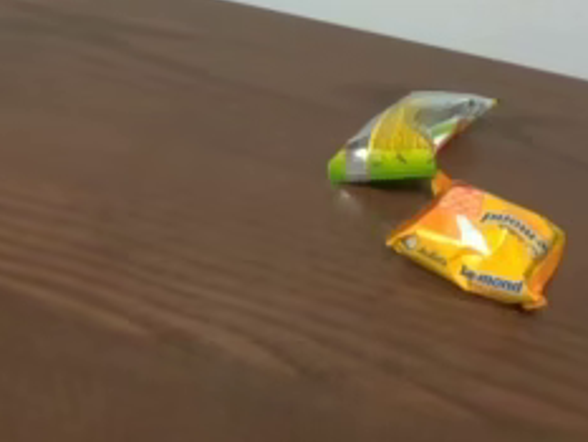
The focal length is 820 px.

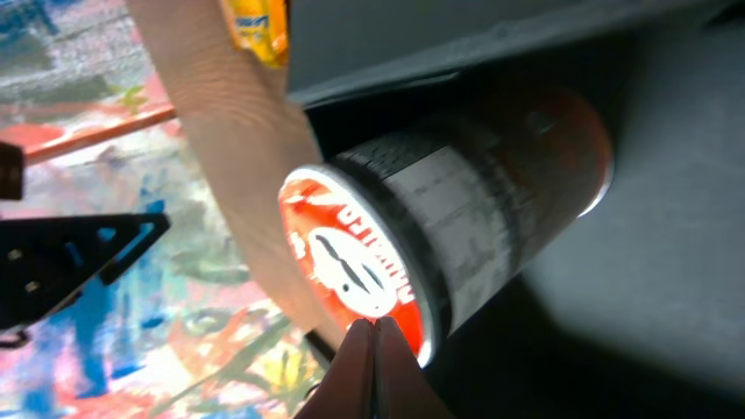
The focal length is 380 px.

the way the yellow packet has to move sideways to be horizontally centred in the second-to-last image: left.
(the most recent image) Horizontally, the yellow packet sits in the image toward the left.
